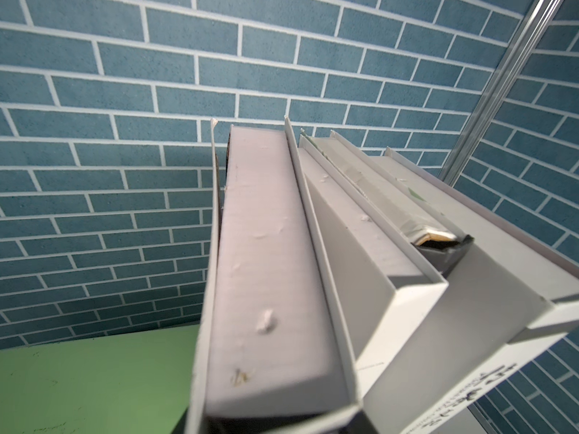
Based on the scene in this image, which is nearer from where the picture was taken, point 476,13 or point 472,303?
point 472,303

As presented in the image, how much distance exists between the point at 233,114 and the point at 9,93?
29.2 centimetres

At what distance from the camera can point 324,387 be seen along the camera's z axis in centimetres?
6.2

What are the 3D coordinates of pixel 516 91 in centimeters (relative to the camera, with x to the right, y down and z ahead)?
(47.8, -24.6, 57.8)

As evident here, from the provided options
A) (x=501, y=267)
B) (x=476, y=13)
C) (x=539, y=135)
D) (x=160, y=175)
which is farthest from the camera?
(x=539, y=135)

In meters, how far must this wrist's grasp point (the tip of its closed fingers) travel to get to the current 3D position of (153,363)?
0.291

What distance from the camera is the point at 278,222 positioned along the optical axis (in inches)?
4.36

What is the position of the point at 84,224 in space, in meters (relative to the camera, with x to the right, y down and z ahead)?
(-0.375, 0.012, 0.418)

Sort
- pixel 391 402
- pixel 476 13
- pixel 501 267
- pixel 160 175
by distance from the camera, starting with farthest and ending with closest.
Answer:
pixel 476 13 → pixel 160 175 → pixel 391 402 → pixel 501 267

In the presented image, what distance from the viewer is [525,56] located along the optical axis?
1.819 ft

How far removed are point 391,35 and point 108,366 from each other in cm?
63.6

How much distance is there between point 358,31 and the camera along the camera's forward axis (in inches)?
16.87

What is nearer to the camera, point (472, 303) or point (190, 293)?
point (472, 303)

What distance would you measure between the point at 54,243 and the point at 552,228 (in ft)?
3.153

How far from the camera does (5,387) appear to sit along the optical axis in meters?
0.240

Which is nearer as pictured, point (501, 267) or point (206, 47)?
point (501, 267)

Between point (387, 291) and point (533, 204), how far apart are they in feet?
2.135

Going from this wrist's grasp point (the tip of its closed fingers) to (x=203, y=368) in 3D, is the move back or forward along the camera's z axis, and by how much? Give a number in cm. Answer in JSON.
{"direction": "back", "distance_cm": 3.0}

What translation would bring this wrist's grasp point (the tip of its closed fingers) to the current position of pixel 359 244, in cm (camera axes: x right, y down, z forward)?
(3.9, -4.6, 2.3)

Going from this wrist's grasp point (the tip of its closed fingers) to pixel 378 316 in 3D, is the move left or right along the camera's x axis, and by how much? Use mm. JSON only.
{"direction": "right", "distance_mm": 45}

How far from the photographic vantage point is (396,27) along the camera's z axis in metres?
0.449

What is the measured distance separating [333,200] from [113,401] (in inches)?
12.86

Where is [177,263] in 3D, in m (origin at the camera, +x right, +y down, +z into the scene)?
(-0.261, 0.103, 0.542)

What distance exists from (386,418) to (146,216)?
0.470m

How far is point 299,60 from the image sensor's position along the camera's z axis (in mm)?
417

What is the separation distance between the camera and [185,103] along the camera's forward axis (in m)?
0.385

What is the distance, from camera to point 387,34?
450 millimetres
